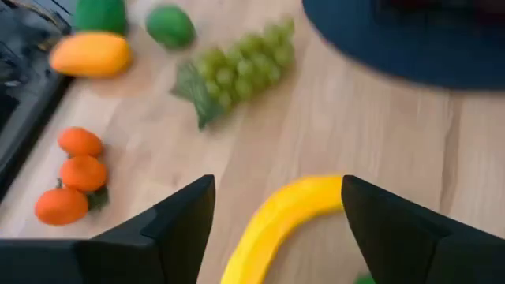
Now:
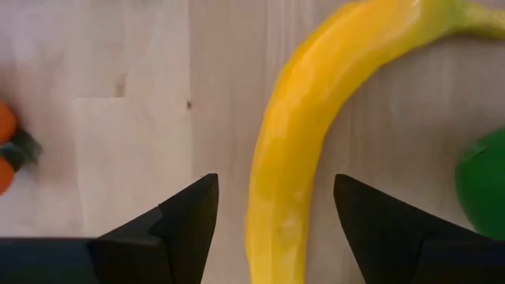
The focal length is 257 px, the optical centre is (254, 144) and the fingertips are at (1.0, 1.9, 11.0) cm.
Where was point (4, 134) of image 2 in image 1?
[93, 185]
